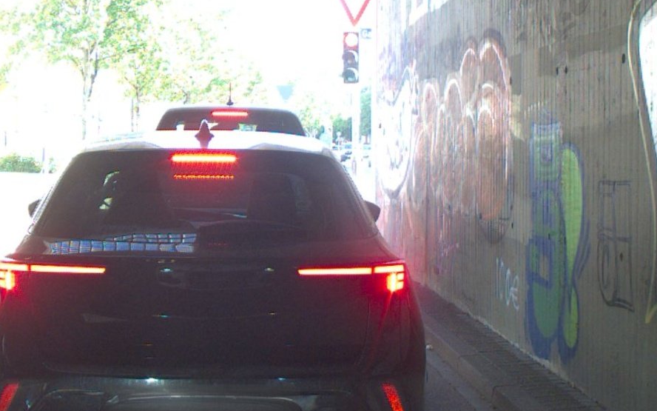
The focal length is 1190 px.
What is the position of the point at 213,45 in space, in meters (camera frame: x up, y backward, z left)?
(9.85, -76.75, 7.43)

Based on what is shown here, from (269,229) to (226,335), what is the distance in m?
0.41

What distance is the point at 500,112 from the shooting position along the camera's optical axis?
926 cm

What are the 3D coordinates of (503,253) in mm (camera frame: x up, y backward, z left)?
(-344, -9185, -1322)

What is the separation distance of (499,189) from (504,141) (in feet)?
1.29

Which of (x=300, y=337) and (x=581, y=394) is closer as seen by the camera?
(x=300, y=337)

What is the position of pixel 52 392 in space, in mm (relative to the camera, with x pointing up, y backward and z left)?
(-646, -4336, 1006)

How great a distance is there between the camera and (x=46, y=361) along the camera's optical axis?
170 inches

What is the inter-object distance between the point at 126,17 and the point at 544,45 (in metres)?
55.0

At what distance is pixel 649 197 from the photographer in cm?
617

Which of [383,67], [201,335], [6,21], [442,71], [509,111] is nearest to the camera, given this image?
[201,335]

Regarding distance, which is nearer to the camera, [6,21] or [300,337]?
[300,337]

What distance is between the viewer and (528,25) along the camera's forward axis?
838 cm

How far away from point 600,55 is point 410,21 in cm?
649

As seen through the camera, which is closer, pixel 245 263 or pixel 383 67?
pixel 245 263

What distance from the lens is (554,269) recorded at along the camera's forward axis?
7.85 m

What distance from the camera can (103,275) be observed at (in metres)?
4.33

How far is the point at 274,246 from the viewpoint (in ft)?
14.4

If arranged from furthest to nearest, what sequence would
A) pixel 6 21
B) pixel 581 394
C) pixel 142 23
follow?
1. pixel 6 21
2. pixel 142 23
3. pixel 581 394

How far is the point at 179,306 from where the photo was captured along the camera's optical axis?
4.36 m

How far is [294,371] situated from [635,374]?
275 cm

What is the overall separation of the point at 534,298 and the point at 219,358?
4427 millimetres

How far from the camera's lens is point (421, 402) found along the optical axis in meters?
4.44
